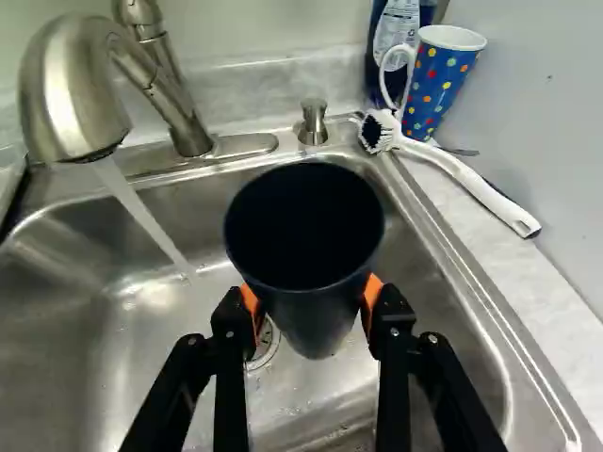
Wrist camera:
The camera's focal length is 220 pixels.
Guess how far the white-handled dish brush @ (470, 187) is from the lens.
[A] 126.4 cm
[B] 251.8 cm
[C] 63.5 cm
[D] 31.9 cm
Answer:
D
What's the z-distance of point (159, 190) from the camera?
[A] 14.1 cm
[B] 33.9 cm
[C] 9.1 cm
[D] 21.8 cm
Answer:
B
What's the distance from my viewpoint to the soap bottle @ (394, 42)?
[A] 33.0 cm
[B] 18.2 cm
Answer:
A
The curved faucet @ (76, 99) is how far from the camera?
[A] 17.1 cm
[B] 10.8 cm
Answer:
B
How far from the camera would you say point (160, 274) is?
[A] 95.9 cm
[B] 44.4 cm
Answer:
B
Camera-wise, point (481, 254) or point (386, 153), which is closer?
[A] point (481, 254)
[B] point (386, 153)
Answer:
A
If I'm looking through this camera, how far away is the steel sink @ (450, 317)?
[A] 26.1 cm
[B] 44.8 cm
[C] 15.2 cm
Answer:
A
